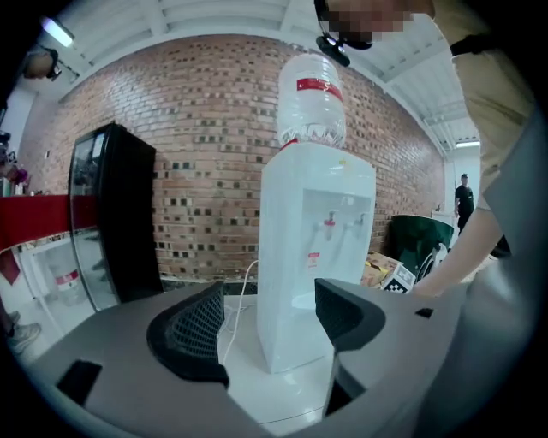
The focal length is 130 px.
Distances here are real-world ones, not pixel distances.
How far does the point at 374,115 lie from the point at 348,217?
1.631m

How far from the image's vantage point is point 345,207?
0.988ft

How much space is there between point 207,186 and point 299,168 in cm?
70.2

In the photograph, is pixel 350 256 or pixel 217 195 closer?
pixel 350 256

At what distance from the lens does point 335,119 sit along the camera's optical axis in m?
0.315

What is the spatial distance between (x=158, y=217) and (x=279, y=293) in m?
0.914

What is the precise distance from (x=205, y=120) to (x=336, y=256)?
1052 millimetres

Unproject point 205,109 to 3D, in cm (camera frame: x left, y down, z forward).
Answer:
(45.6, -74.8, 67.6)

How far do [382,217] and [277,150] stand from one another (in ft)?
4.188

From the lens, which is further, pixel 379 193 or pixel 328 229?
pixel 379 193

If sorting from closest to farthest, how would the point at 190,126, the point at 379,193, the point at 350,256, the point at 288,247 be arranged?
1. the point at 288,247
2. the point at 350,256
3. the point at 190,126
4. the point at 379,193

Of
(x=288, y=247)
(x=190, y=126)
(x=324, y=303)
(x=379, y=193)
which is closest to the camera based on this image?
(x=324, y=303)

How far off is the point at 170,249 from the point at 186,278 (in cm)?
24.7

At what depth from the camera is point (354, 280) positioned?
0.364 m

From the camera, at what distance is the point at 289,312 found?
0.291m

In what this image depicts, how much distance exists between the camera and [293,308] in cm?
29.2

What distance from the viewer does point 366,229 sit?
0.328 meters

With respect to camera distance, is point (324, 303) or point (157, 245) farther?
point (157, 245)

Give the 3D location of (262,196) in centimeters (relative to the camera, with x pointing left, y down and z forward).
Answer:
(3.7, -8.1, 48.7)

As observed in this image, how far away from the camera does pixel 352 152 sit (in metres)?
0.960

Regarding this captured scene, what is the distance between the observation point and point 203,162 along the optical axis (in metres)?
0.738

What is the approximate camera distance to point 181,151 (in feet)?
2.271

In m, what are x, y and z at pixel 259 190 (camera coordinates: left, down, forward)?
(0.087, -0.180, 0.842)
